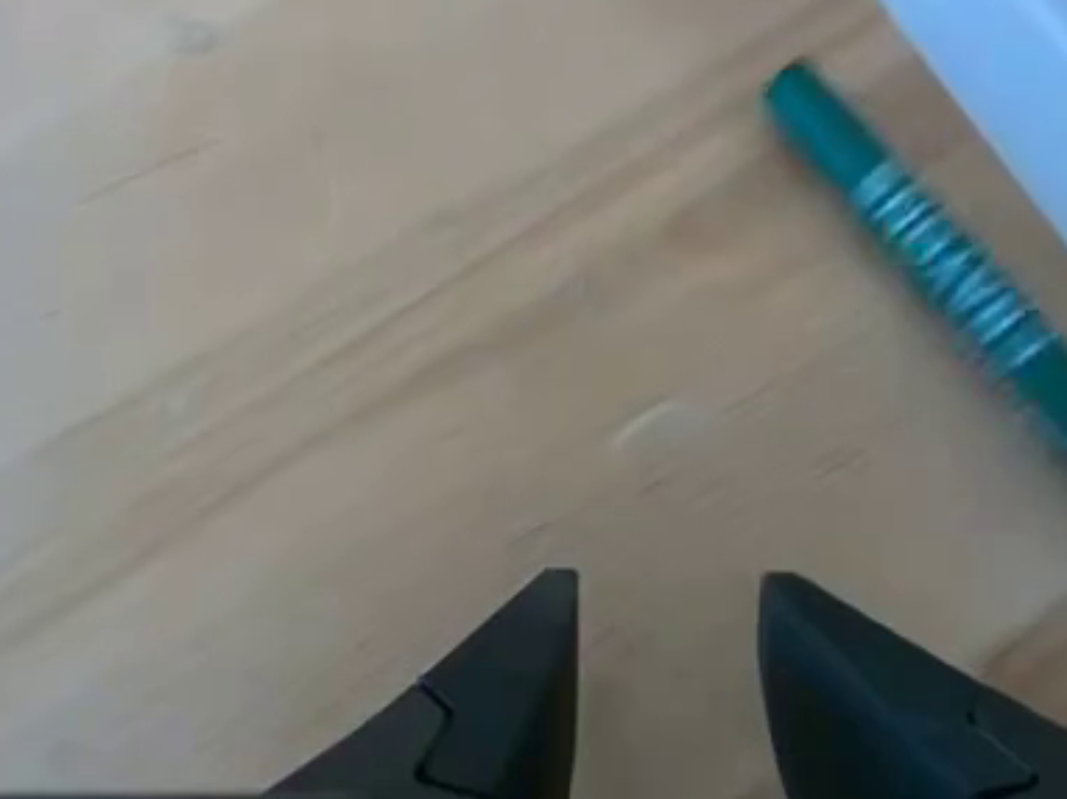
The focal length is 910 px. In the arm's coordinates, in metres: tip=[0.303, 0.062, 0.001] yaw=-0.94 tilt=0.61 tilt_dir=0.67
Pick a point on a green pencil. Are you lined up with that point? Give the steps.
Green pencil: pixel (967, 289)
Spot straight below the gripper: (679, 626)
Error right in the image ≈ 0.038 m
Error up in the image ≈ 0.042 m
Image right, in the arm's axes = (cos(yaw), sin(yaw)) = (cos(-0.94), sin(-0.94)) = (0.590, -0.808)
Image up, in the arm's axes = (-sin(yaw), cos(yaw)) = (0.808, 0.590)
Move = error right · image right + error up · image up = 0.038 · (0.590, -0.808) + 0.042 · (0.808, 0.590) = (0.056, -0.006) m
Goal = tip + move = (0.303, 0.062) + (0.056, -0.006) = (0.359, 0.056) m
Distance to move = √(0.056² + (-0.006)²) = 0.056 m
Lined up (within 0.02 m)? 0.056 ≥ 0.02, so no
